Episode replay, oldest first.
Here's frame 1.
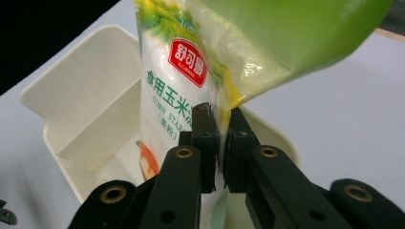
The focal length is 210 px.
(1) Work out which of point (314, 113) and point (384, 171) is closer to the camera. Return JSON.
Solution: {"value": "point (384, 171)"}
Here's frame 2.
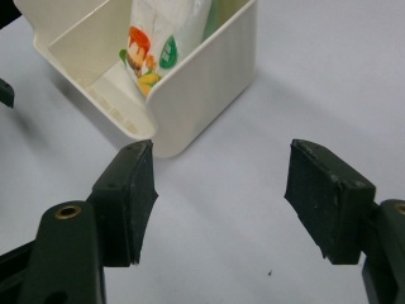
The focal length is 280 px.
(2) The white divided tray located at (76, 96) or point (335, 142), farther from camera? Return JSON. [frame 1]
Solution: {"value": "white divided tray located at (76, 96)"}
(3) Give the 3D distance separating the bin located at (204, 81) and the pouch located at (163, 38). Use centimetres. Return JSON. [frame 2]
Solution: {"value_cm": 5}
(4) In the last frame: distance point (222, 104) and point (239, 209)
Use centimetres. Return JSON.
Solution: {"value_cm": 9}
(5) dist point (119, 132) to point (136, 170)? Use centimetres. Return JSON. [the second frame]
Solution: {"value_cm": 22}
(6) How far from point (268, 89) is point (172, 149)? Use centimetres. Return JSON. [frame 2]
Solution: {"value_cm": 11}
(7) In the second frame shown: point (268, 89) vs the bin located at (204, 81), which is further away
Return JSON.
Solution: {"value": "point (268, 89)"}
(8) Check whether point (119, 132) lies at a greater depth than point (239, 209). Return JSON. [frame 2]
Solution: {"value": true}
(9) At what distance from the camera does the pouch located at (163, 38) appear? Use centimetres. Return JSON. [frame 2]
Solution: {"value_cm": 22}
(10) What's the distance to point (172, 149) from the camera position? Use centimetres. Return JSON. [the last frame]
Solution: {"value_cm": 23}
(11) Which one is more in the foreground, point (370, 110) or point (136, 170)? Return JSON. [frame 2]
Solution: {"value": "point (136, 170)"}
